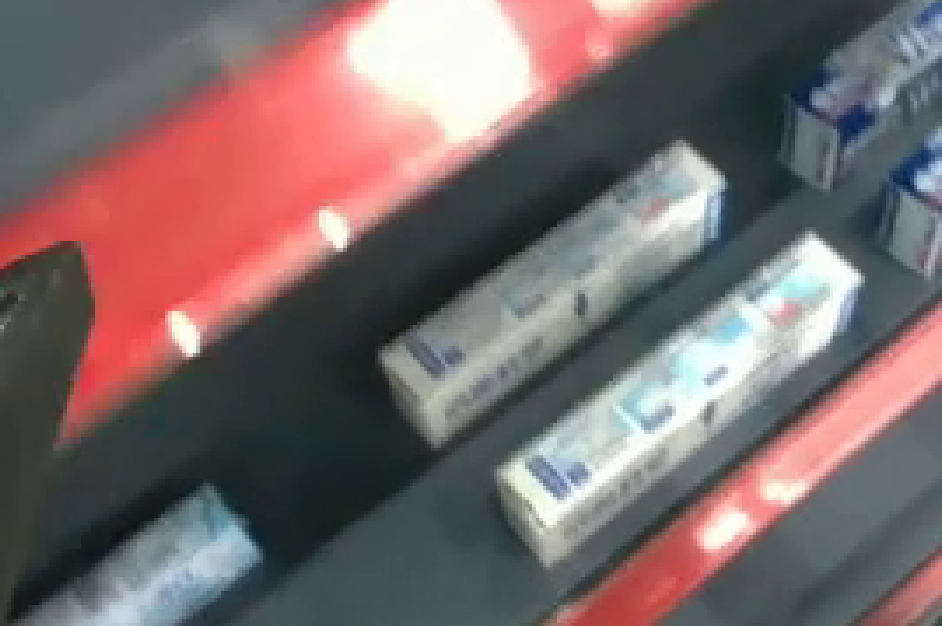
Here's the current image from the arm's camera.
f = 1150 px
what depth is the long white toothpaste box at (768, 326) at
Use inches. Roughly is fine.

About 24 inches.

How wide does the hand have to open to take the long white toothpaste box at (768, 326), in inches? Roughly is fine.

About 2 inches.

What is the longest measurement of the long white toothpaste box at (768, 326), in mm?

About 231 millimeters.

